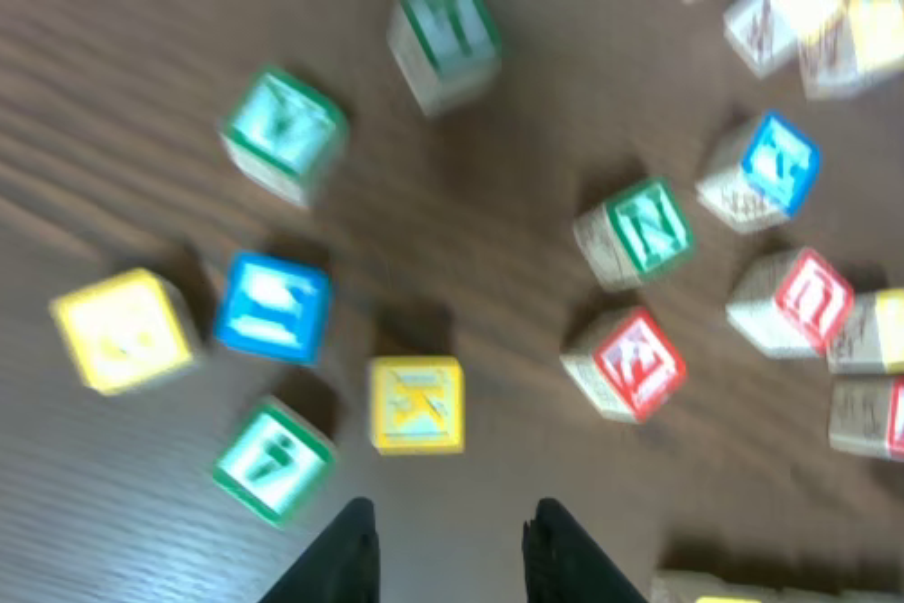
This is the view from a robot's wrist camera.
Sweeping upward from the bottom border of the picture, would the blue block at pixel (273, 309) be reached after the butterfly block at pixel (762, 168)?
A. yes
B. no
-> B. no
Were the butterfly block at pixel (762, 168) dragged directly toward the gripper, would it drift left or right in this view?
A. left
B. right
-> A. left
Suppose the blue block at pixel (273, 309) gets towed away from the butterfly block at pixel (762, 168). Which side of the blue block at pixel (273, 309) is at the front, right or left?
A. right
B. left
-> B. left
